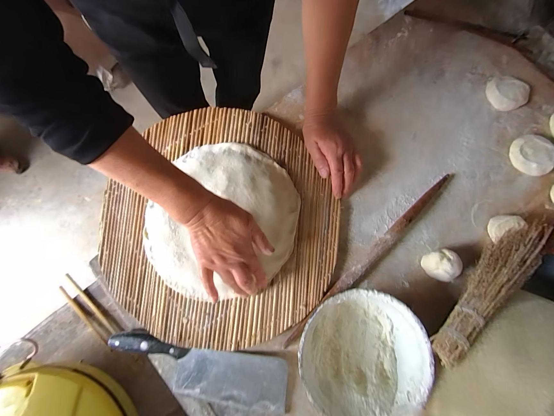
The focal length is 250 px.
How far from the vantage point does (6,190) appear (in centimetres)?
106.7

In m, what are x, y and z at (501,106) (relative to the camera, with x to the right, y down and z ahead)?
(0.419, -0.190, 0.474)

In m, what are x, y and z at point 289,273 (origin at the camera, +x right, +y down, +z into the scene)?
(0.019, 0.105, 0.405)

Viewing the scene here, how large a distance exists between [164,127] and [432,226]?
0.495m

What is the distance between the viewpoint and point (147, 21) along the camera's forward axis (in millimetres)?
410

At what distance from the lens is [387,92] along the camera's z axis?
48.7 cm

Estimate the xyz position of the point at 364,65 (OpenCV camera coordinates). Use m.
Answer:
(0.171, -0.278, 0.498)

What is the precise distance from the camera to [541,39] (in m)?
0.560

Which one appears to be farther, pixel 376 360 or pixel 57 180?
pixel 57 180

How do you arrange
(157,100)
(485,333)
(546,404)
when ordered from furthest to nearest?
(157,100)
(485,333)
(546,404)

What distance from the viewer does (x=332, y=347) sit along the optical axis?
1.257ft

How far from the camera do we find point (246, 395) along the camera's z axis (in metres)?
0.383

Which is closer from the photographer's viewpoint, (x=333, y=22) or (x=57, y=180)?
(x=333, y=22)

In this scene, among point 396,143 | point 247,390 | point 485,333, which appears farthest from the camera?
point 396,143

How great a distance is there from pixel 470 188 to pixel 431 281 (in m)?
0.184

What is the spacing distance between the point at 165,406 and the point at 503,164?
76.3 cm

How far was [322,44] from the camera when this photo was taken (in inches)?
14.49

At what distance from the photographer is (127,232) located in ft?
1.366

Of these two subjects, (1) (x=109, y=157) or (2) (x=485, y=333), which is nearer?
(1) (x=109, y=157)

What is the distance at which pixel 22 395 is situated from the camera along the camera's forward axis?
392mm

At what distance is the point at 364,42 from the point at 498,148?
1.044ft

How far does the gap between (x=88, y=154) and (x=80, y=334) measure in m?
0.428

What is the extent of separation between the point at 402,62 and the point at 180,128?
1.472 feet
